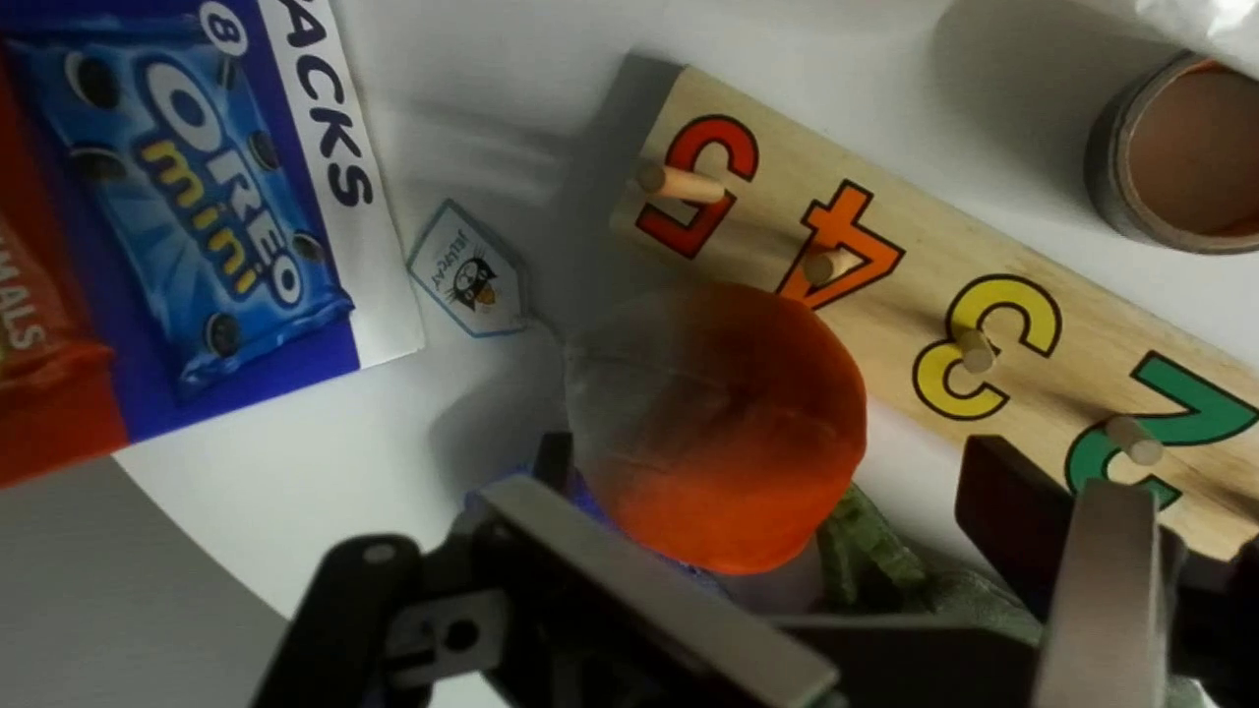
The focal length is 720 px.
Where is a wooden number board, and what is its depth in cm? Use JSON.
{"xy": [1095, 362], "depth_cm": 18.6}
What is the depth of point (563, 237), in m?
0.242
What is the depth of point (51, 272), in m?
0.159
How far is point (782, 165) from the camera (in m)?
0.204
